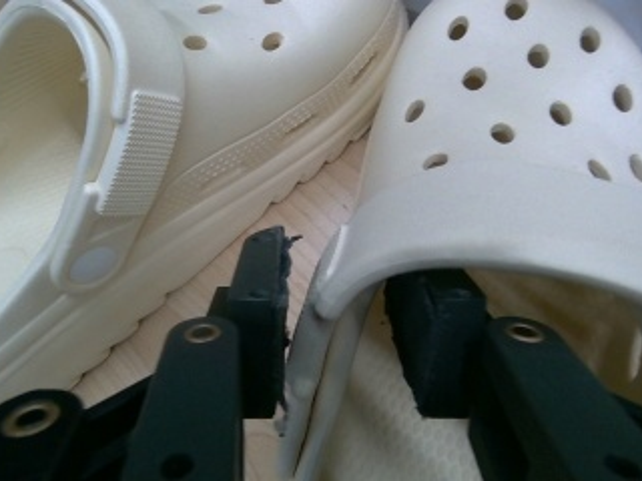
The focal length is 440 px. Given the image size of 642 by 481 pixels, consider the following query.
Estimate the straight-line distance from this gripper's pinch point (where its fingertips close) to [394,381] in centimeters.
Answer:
6.1

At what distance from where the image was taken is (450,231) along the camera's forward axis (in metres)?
0.078

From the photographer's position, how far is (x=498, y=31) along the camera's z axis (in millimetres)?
142

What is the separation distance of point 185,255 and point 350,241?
10.4 cm

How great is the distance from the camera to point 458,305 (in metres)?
0.076

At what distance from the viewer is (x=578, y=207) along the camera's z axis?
79 mm

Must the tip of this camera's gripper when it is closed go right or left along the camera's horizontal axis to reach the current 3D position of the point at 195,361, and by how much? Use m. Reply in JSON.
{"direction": "left", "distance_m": 0.023}

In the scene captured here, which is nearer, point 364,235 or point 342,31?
point 364,235

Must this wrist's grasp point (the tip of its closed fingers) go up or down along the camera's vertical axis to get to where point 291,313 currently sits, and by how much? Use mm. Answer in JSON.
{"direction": "down", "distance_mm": 21}

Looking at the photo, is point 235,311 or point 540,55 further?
point 540,55

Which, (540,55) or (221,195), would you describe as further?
(221,195)

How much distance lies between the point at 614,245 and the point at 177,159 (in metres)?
0.117

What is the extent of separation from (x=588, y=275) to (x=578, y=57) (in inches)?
3.46

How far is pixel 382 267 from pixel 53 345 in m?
0.129

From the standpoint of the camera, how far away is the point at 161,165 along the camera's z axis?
12.6 centimetres

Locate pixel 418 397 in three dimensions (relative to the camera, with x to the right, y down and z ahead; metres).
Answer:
(0.018, 0.030, 0.082)

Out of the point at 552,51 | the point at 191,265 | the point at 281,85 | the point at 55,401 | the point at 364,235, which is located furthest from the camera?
the point at 191,265

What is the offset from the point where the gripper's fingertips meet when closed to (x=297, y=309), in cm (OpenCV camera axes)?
(-1.3, 2.0, 6.5)

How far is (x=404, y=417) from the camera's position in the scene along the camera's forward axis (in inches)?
5.83

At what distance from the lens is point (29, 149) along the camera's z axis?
6.71 inches

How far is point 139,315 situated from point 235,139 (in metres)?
0.084

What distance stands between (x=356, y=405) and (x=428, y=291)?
3.55 inches

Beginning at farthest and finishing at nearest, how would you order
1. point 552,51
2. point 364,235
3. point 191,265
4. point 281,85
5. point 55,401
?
point 191,265 > point 281,85 > point 552,51 > point 364,235 > point 55,401

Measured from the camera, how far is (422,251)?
78 millimetres

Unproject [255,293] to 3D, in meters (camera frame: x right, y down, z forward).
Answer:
(-0.012, 0.010, 0.078)

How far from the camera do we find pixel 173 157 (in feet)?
0.445

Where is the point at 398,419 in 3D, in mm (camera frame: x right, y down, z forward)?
(26, 61, 149)
